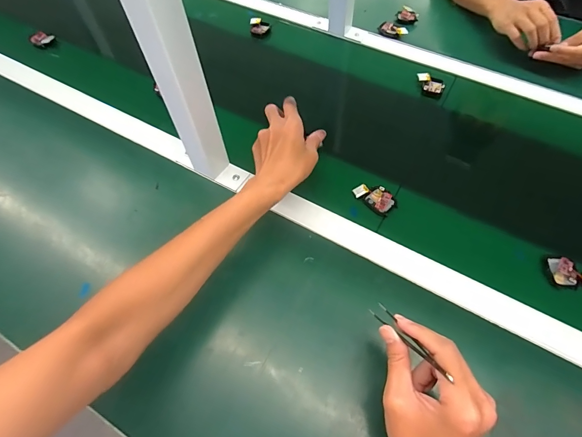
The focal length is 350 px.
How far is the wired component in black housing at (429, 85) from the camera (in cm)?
65.6
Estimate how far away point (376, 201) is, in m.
0.511
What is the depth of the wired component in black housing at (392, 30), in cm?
75.0
